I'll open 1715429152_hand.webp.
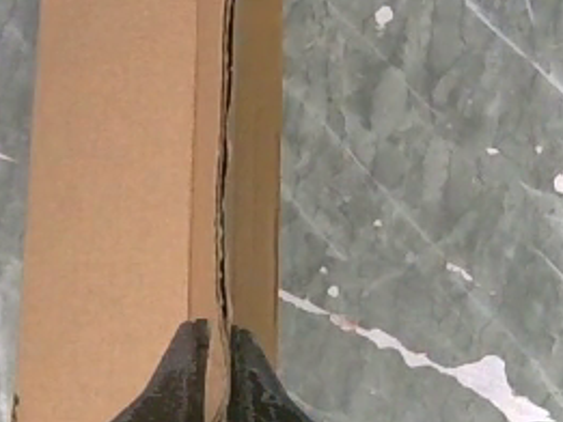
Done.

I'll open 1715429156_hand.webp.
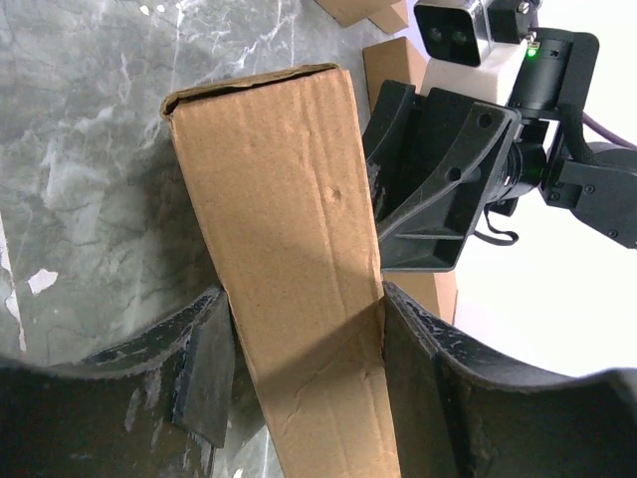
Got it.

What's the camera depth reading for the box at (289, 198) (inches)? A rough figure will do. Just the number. 5
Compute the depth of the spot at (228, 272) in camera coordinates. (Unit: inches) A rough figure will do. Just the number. 5
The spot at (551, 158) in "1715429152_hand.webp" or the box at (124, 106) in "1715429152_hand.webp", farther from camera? spot at (551, 158) in "1715429152_hand.webp"
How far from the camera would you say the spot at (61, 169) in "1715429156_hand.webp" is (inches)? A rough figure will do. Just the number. 5
